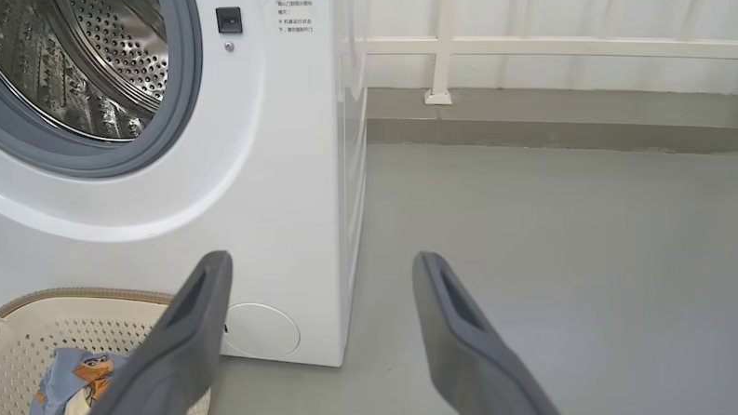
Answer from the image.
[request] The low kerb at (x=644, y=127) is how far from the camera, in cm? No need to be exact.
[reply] 114 centimetres.
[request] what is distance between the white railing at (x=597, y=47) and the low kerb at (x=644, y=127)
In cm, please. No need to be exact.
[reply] 22 centimetres.
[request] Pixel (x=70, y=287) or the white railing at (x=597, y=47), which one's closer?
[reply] Pixel (x=70, y=287).
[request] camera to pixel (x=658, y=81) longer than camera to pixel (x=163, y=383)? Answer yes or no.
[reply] Yes.
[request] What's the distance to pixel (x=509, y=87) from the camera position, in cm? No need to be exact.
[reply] 129 centimetres.
